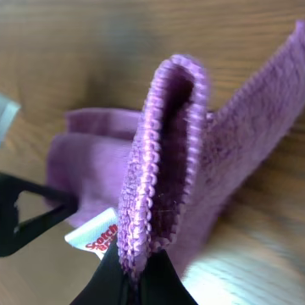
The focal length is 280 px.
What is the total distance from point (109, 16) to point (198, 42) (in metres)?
0.126

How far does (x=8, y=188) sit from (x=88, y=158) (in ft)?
0.232

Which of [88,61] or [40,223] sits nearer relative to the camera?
[40,223]

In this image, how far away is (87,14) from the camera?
0.325 meters

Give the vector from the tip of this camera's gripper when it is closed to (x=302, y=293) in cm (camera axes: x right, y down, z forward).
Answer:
(9.2, 4.7, 6.8)

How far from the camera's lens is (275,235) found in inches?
6.92

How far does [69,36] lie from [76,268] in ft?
0.886

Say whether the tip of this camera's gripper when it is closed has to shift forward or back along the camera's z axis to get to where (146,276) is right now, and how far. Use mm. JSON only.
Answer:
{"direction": "back", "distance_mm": 32}

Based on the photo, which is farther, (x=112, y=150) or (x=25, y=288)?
(x=25, y=288)

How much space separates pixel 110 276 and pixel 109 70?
0.831 feet

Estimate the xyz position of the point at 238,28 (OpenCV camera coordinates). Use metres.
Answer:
(0.065, -0.095, 0.214)

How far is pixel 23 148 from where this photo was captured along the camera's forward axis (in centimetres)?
34.7

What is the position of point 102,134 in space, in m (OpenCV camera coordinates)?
(-0.049, -0.018, 0.263)

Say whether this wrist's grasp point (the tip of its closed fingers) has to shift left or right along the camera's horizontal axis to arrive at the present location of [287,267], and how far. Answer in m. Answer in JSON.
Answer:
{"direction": "right", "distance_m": 0.087}

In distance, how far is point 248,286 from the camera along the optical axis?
0.178 meters

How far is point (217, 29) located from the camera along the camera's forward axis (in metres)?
0.224

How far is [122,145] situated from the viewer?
0.232 metres

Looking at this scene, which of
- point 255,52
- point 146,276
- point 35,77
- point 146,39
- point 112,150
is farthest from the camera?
point 35,77

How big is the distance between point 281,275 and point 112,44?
0.253 m

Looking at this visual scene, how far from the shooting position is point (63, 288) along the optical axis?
0.265 metres

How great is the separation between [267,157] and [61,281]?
225mm

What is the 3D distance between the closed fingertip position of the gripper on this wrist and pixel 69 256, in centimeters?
20.2

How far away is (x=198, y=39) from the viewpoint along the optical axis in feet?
0.760

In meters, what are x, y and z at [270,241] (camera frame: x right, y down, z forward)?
(0.073, 0.055, 0.176)

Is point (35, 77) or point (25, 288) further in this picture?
point (35, 77)

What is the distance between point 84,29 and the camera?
321 millimetres

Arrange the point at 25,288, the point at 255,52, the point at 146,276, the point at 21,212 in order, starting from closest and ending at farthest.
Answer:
the point at 146,276
the point at 255,52
the point at 25,288
the point at 21,212
